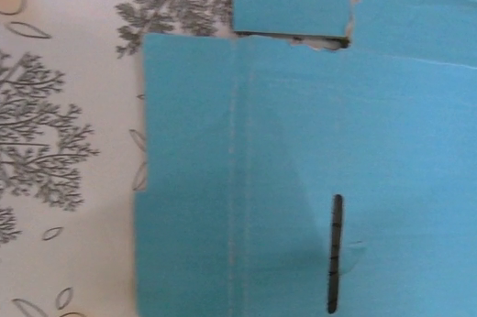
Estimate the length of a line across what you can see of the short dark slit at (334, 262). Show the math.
Actual size ≈ 4.2 cm
Edge pixels: (332, 313), (338, 194)
Size in the image = √((338 - 332)² + (313 - 194)²) = 119 px
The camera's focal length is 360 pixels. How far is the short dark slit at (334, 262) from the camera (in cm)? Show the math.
Distance = focal length · actual size / size in the image = 360 · 4.2 / 119 = 12.7 cm
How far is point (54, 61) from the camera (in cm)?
9.5
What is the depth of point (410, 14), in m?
0.12
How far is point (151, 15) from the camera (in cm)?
9.9
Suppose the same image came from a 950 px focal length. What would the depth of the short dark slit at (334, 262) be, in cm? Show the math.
Distance = focal length · actual size / size in the image = 950 · 4.2 / 119 = 33.5 cm
